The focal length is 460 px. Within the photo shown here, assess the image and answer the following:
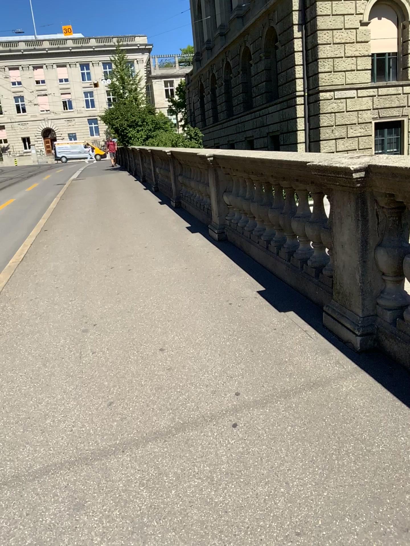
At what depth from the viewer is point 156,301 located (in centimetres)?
384

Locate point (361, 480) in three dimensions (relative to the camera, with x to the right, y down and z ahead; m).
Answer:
(0.59, 0.79, 1.72)

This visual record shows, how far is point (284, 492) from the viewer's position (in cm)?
170

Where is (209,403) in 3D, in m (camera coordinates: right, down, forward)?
(0.02, 0.67, 2.31)

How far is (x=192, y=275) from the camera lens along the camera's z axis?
14.5 feet

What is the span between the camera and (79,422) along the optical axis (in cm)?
230

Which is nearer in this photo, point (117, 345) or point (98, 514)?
point (98, 514)

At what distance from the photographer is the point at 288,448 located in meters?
1.93

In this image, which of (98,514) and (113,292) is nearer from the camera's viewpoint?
(98,514)

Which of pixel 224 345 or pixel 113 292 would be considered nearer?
pixel 224 345

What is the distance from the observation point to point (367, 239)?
2.53 m

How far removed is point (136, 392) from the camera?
249 centimetres

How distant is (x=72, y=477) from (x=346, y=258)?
73.3 inches

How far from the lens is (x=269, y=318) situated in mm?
3266

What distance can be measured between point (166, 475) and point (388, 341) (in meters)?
1.37

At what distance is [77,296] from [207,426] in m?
2.40

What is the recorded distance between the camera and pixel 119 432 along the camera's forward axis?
85.4 inches

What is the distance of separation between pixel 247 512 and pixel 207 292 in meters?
2.39

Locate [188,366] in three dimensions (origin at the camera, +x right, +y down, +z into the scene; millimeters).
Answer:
(-106, 566, 2697)

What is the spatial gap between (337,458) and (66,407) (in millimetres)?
1417

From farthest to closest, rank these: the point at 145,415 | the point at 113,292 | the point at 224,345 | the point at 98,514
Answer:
1. the point at 113,292
2. the point at 224,345
3. the point at 145,415
4. the point at 98,514

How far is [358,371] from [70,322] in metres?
2.25

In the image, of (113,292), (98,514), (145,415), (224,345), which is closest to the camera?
(98,514)
